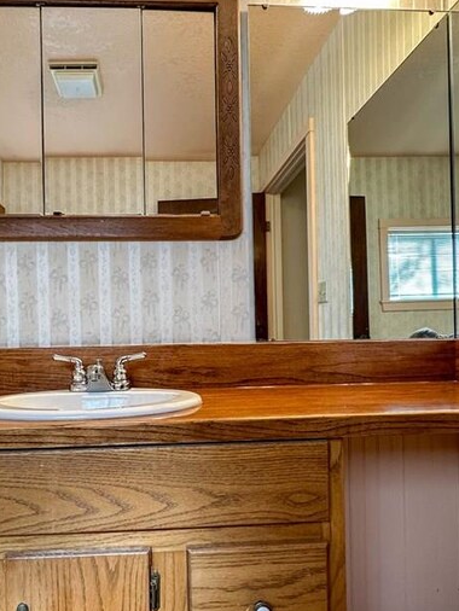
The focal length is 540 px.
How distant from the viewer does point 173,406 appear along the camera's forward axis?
1.02 m

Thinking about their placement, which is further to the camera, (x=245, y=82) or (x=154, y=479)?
(x=245, y=82)

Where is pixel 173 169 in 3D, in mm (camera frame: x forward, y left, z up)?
(1542, 162, 376)

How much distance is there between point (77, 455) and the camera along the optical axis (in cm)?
90

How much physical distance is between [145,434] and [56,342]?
0.67 m

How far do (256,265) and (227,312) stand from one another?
0.52 ft

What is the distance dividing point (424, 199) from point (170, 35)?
0.86m

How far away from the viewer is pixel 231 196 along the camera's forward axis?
1553 mm

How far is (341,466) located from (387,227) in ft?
2.88

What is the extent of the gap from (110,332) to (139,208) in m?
0.35

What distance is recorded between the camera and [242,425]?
0.95 meters

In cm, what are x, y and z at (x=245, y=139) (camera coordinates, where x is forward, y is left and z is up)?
(160, -4, 47)

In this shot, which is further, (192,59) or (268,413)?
(192,59)

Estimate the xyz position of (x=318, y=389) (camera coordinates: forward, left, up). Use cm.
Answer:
(145, -23, -22)

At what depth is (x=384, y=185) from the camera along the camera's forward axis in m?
1.67

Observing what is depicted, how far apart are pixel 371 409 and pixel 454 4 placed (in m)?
1.30

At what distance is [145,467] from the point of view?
92 cm

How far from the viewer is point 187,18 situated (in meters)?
1.57

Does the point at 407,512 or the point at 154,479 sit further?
the point at 407,512

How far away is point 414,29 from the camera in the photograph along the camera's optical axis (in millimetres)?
1722

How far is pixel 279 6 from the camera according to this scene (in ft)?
5.36
